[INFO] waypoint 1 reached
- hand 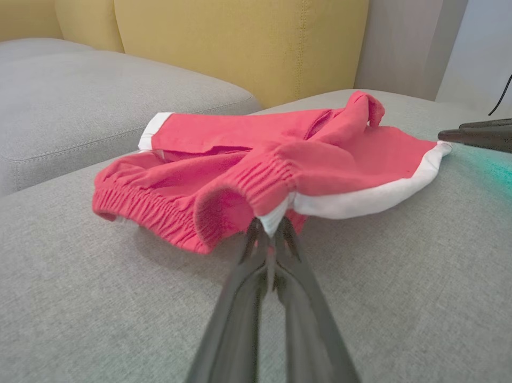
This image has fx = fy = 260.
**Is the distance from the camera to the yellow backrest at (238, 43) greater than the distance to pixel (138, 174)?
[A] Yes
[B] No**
A

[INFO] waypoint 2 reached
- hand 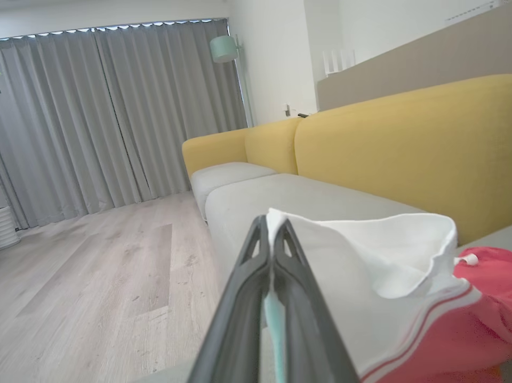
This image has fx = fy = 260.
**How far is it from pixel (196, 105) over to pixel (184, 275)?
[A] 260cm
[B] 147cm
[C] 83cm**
A

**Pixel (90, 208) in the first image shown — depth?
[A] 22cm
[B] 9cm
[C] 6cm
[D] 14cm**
A

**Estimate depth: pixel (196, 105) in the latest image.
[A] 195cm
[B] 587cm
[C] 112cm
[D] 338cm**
D

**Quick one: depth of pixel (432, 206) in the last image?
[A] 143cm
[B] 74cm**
B

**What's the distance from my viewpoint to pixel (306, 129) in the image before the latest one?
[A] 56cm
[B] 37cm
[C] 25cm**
C

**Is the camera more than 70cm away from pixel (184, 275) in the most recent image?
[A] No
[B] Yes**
B

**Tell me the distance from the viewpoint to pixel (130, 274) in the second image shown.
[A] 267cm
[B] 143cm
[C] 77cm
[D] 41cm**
B

